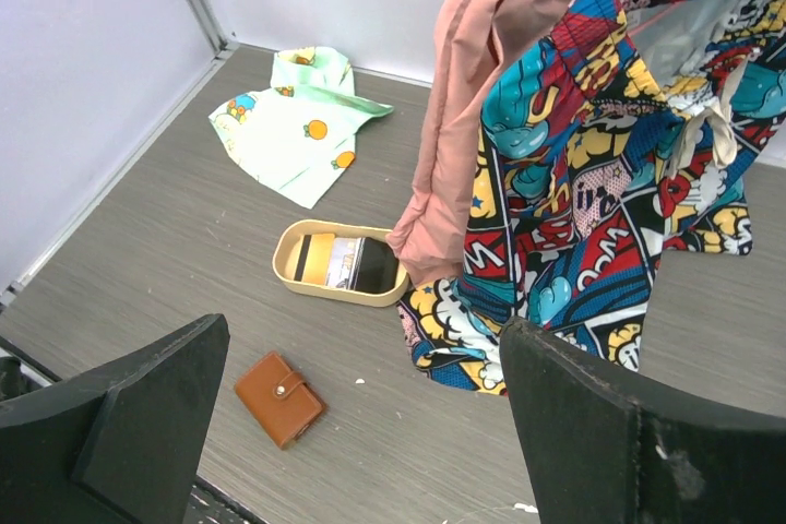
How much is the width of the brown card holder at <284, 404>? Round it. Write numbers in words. three inches
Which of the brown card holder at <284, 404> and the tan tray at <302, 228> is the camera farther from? the tan tray
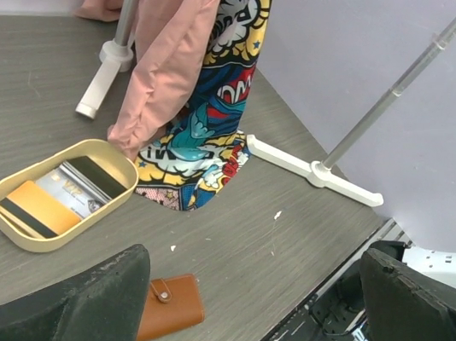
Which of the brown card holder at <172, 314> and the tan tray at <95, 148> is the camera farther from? the tan tray
